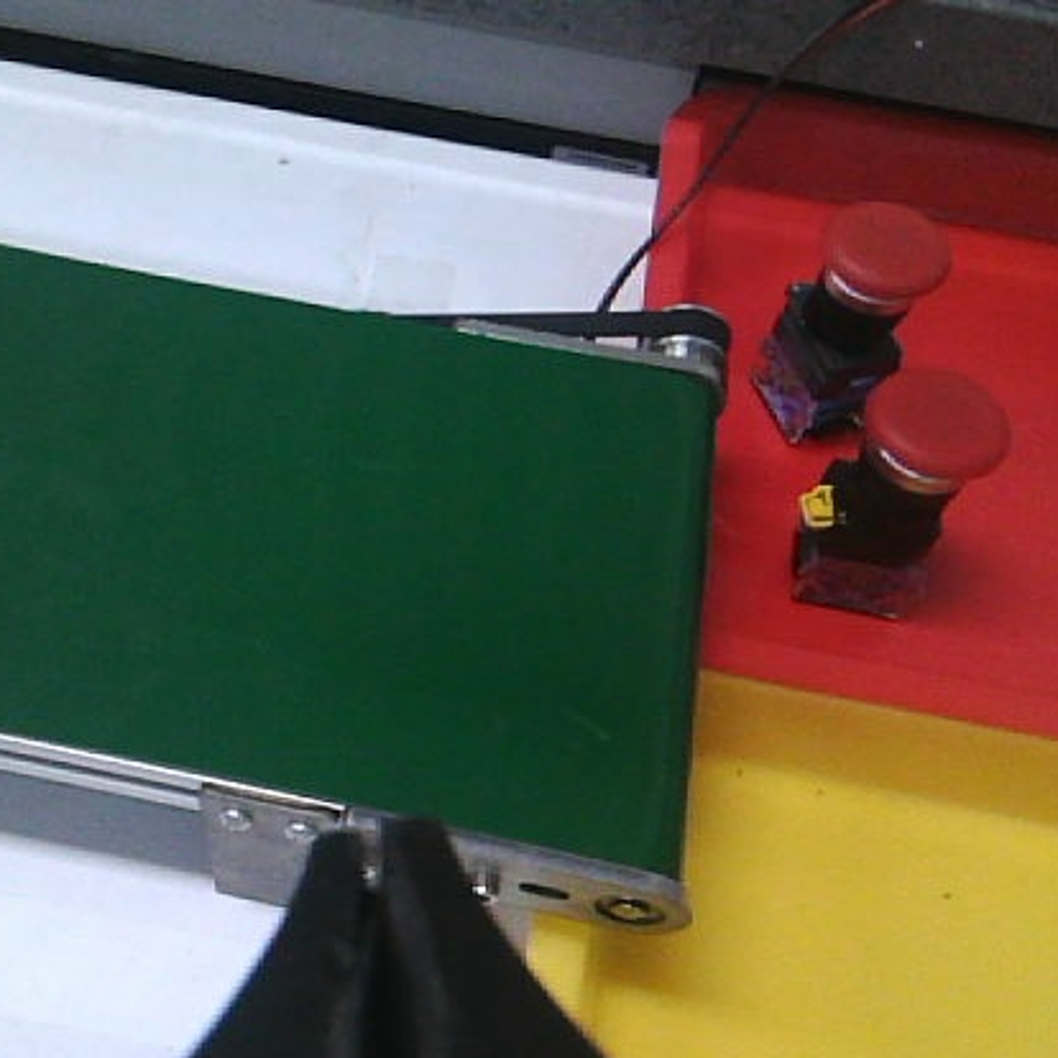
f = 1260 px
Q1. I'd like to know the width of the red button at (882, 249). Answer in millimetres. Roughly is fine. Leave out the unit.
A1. 36

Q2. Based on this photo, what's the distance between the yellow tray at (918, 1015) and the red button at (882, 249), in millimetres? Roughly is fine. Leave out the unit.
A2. 217

